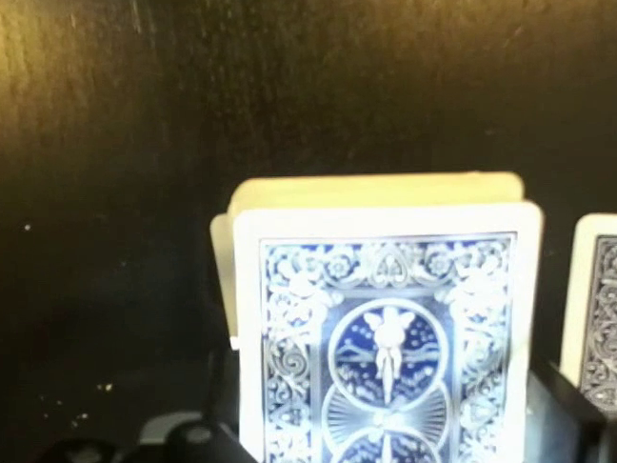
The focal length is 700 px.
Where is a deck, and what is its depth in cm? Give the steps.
Position in the image: (390, 281)
Edge pixels: (239, 358), (527, 358)
Apparent size = 527 - 239 = 288 px
Real size ≈ 6.2 cm
Depth = focal length * real size / apparent size = 700 * 6.2 / 288 = 15.1 cm
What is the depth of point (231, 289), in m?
0.17
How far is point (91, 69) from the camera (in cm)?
16.2
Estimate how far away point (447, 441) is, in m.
0.15
